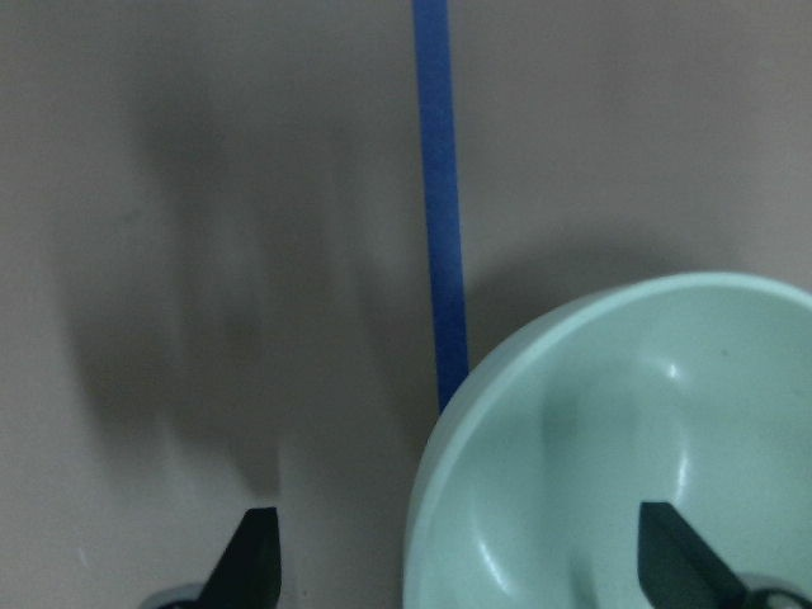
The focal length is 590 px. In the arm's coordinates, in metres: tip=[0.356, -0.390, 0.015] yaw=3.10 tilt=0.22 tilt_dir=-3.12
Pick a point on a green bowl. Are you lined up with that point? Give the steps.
Green bowl: at (661, 390)
Spot straight below the gripper: (451, 511)
Gap right in the image ≈ 0.066 m
Gap up in the image ≈ 0.030 m
Image right, in the arm's axes = (cos(yaw), sin(yaw)) = (cos(3.10), sin(3.10)) = (-0.999, 0.042)
Image up, in the arm's axes = (-sin(yaw), cos(yaw)) = (-0.042, -0.999)
Move = gap right × image right + gap up × image up = 0.066 × (-0.999, 0.042) + 0.030 × (-0.042, -0.999) = (-0.067, -0.027) m
Target = tip + move = (0.356, -0.390) + (-0.067, -0.027) = (0.289, -0.417) m
Length of the move = √((-0.067)² + (-0.027)²) = 0.072 m
Lined up (within 0.02 m)? 0.072 ≥ 0.02, so no
